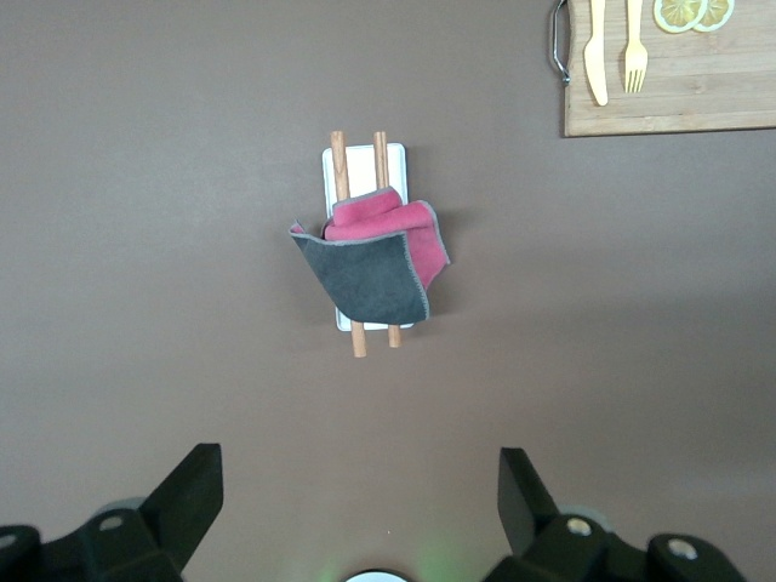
Q: Tell me which way, left or right, the TCP should go for the wooden stick at (337, 138).
A: Left
Q: Given the gripper's current pointing direction, how far ahead of the fingertips is the wooden stick at (337, 138)? I need it in millimetres. No need to be exact.
A: 334 millimetres
Q: Measure how far the wooden stick at (337, 138) sits above or below the gripper's centerline in the wrist view. I need it in millimetres. No need to be exact.
A: Up: 195 millimetres
